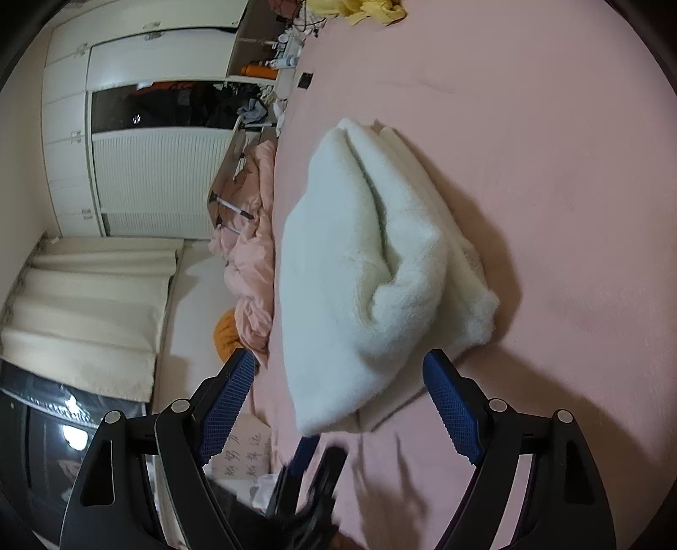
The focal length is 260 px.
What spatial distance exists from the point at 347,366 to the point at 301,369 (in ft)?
0.268

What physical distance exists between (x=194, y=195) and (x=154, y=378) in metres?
1.231

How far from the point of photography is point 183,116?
3.808ft

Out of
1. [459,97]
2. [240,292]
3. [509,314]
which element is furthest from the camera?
[240,292]

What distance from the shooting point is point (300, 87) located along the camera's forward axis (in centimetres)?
69.0

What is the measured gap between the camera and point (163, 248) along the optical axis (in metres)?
1.626

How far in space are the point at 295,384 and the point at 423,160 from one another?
22.7 centimetres

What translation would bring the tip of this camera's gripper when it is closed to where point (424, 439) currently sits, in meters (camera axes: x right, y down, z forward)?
(0.063, 0.078, 0.030)

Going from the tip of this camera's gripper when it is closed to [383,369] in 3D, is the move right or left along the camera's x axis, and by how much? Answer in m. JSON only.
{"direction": "right", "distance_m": 0.024}

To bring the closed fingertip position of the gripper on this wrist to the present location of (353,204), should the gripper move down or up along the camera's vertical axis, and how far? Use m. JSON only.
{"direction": "up", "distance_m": 0.087}

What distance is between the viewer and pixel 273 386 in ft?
2.672

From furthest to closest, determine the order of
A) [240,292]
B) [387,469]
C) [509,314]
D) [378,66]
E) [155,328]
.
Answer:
1. [155,328]
2. [240,292]
3. [378,66]
4. [387,469]
5. [509,314]

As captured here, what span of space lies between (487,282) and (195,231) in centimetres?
209.6

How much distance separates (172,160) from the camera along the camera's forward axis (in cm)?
131.5

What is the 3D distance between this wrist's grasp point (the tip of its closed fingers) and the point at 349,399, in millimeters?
52

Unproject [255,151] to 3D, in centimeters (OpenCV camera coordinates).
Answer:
(-43.4, -70.4, 120.7)

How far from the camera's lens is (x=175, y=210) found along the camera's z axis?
5.232 feet

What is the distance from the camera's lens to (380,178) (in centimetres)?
16.4

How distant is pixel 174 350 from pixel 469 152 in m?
1.629

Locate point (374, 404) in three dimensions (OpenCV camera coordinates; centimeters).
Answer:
(3.1, 10.1, 20.2)

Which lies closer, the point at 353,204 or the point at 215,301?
the point at 353,204

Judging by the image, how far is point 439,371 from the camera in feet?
0.308

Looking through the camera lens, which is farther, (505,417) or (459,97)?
(459,97)

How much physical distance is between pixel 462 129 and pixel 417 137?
2.15 inches

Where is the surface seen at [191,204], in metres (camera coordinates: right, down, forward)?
(-1.050, -0.572, 1.614)

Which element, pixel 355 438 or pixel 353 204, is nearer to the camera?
pixel 353 204

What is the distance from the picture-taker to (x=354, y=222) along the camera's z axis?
0.496ft
